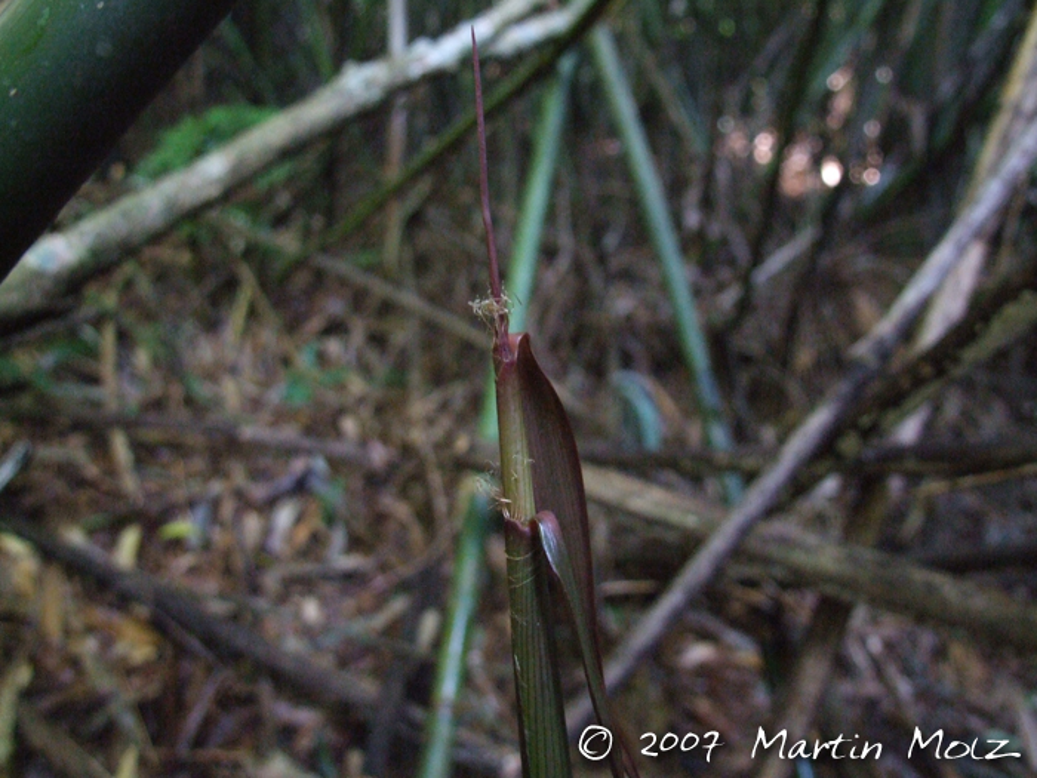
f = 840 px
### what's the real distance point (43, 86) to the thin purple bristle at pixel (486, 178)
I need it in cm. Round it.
10

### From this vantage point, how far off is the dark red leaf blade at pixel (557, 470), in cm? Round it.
18

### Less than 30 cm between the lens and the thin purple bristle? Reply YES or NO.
YES

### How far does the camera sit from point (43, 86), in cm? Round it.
18

